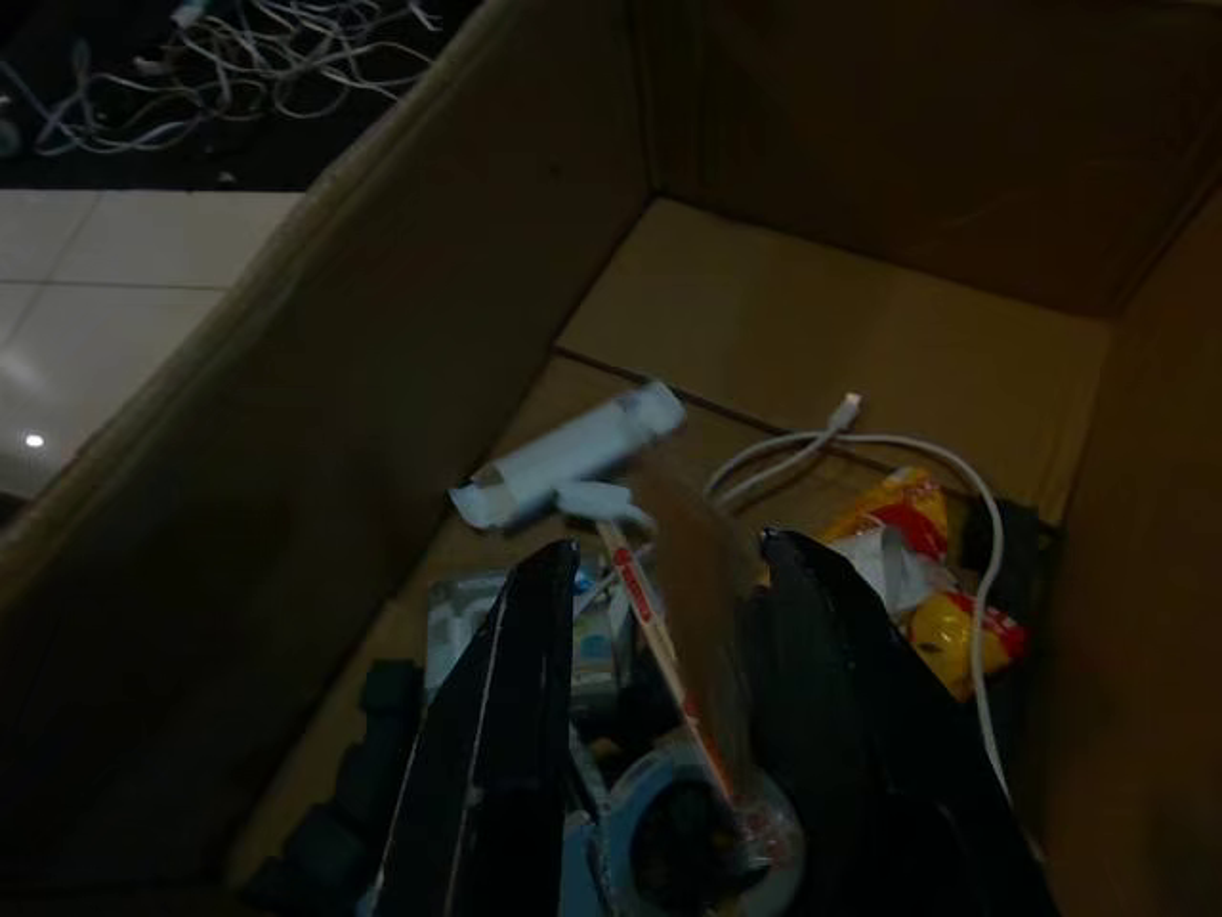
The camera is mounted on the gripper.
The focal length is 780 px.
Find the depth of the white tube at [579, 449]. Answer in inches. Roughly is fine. Approximately 15 inches.
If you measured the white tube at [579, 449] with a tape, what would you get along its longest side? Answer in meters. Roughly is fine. Maybe 0.12 meters.
